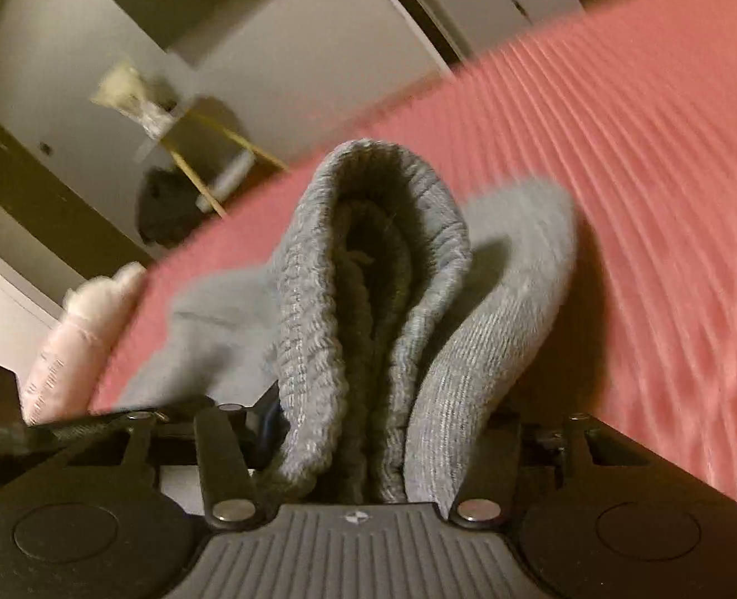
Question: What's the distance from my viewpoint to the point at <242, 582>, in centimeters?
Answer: 4.4 cm

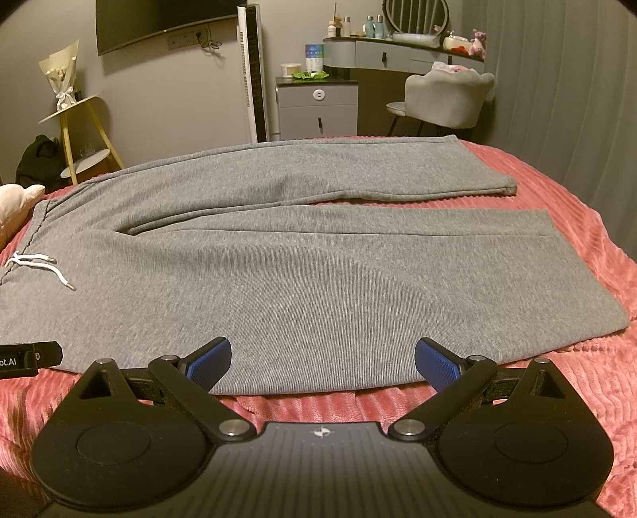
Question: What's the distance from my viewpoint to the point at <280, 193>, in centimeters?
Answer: 43.7 cm

